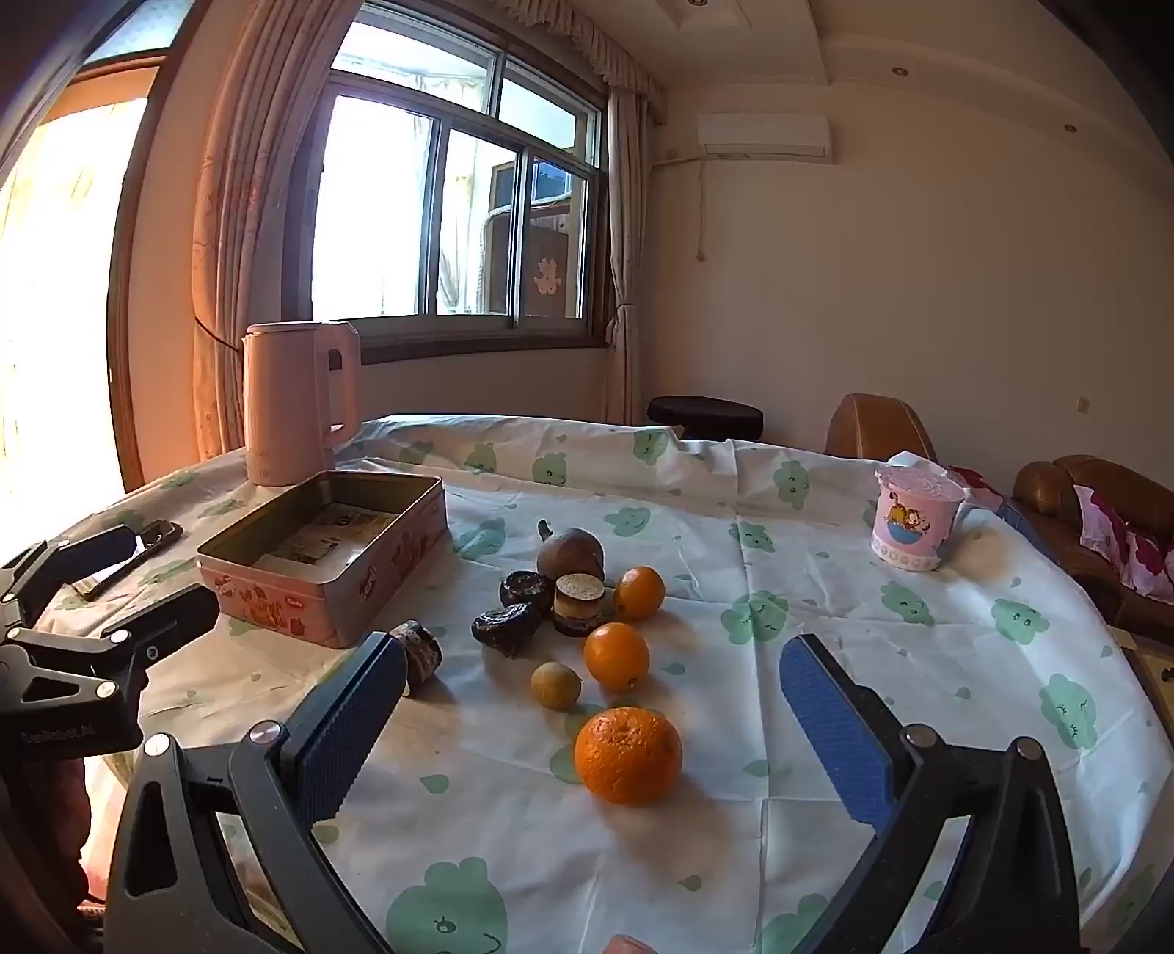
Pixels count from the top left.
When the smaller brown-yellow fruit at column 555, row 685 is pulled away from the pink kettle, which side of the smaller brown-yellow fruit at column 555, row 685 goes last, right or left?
Left
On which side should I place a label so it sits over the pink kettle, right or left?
Left
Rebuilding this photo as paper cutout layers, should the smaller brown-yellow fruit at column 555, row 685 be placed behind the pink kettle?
No
